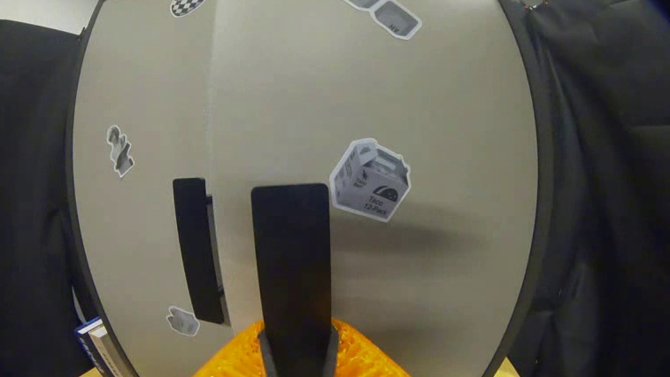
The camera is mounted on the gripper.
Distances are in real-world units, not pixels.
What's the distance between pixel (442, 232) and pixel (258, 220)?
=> 0.107m
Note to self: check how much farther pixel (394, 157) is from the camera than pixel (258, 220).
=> 0.029m
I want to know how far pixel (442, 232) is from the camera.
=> 0.162m
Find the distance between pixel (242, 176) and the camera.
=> 0.157m
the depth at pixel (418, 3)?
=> 0.150m
